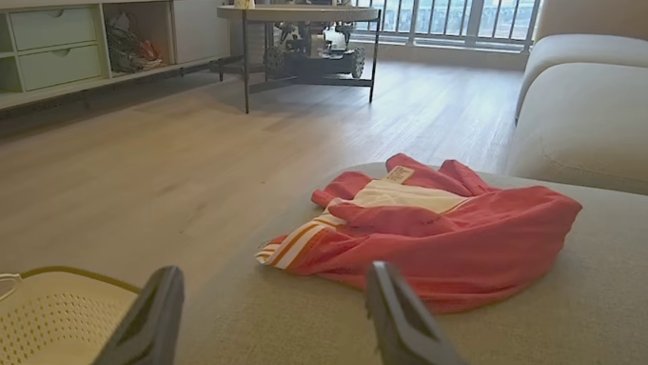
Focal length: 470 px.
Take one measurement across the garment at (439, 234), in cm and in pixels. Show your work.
Actual size: about 22.9 cm
Edges: (313, 201), (551, 264)
Apparent size = sqrt((551 - 313)^2 + (264 - 201)^2) = 246 px
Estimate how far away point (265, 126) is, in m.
2.140
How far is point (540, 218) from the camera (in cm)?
33.2
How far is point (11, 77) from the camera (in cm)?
185.1
